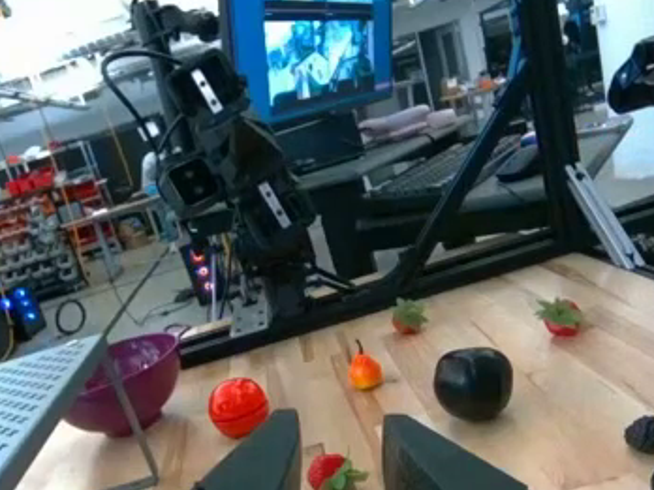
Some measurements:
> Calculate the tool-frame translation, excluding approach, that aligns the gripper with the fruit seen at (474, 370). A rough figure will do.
The in-plane displacement from the gripper axis to the fruit seen at (474, 370) amounts to 13 cm to the right and 13 cm down.
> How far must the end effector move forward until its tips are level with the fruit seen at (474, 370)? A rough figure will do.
Around 33 cm forward.
